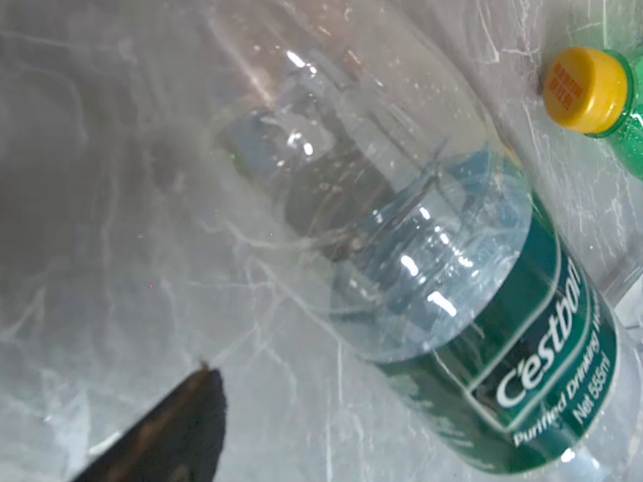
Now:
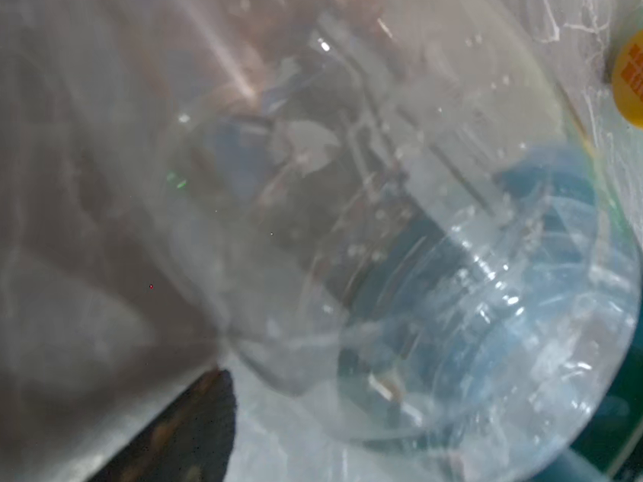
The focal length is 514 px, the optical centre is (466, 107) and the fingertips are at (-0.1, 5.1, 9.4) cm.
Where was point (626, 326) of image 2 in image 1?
[516, 248]
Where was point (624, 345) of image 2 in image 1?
[514, 259]
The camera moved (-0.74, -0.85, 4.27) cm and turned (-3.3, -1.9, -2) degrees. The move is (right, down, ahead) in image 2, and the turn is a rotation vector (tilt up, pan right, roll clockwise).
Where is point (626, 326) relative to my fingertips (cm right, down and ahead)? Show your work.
Same point in image 1: (516, 248)
Lens distortion: small
Corrected for the turn = (516, 248) rotated by (3.3, 1.9, 2) degrees = (528, 219)
Disparity in y = 219 − 326 = -107 px
Pixels from centre = 219 − 107 = 112 px
Depth = (focal length × move down − pixels from centre × move ahead) / disparity = (514 × (-0.85) − 112 × 4.27) / (-107) = (-436.9 − 478.24) / (-107) = -915.14 / (-107) = 8.6 cm
Right of the camera ≈ 2.7 cm
Down from the camera ≈ 3.4 cm
From the fingertips = (right, down, depth) − fingertips = (2.7, 3.4, 8.6) − (-0.1, 5.1, 9.4) = (2.8, -1.7, -0.8) cm
If I closed now, would that point be between the fingertips? no
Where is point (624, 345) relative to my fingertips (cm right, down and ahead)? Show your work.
Same point in image 1: (514, 259)
Lens distortion: small
Corrected for the turn = (514, 259) rotated by (3.3, 1.9, 2) degrees = (526, 230)
Disparity in y = 230 − 345 = -115 px
Pixels from centre = 230 − 107 = 123 px
Depth = (focal length × move down − pixels from centre × move ahead) / disparity = (514 × (-0.85) − 123 × 4.27) / (-115) = (-436.9 − 525.21) / (-115) = -962.11 / (-115) = 8.4 cm
Right of the camera ≈ 2.6 cm
Down from the camera ≈ 3.6 cm
From the fingertips = (right, down, depth) − fingertips = (2.6, 3.6, 8.4) − (-0.1, 5.1, 9.4) = (2.7, -1.5, -1.0) cm
If I closed now, would that point be between the fingertips? maybe
